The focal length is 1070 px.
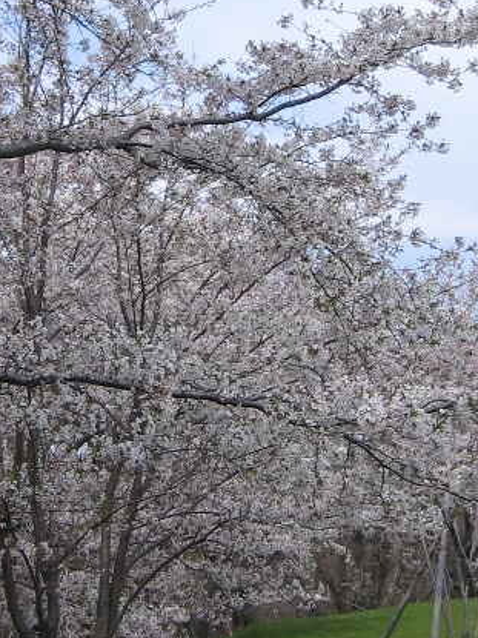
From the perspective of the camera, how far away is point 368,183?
8678 millimetres

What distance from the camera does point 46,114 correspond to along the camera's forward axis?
9268mm

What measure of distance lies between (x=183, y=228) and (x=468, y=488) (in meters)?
6.59

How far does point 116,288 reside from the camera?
46.0 ft

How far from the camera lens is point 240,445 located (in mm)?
8914

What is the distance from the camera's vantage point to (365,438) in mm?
8412

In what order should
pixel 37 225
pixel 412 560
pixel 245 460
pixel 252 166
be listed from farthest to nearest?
pixel 412 560 → pixel 37 225 → pixel 245 460 → pixel 252 166

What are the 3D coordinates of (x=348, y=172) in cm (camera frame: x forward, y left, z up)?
(843, -84, 115)

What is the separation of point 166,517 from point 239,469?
3.66 metres

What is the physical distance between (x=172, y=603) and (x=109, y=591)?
1194 cm

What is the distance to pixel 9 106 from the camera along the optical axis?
9.88 meters

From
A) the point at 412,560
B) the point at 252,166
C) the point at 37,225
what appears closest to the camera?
the point at 252,166

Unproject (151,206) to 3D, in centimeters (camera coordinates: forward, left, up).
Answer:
(1206, 99, 127)

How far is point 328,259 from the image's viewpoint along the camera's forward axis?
26.9 ft

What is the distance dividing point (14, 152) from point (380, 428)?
11.5 feet

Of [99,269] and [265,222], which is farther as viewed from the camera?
[99,269]

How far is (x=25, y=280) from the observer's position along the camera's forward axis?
13.2 metres

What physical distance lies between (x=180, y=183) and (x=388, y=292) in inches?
206

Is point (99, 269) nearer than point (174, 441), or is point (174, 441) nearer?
point (174, 441)

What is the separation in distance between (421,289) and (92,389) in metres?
4.09

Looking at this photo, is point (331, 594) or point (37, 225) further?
point (331, 594)

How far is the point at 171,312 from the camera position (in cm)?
1510

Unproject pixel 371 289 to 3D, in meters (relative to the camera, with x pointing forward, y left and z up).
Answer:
(8.36, -1.00, 0.24)
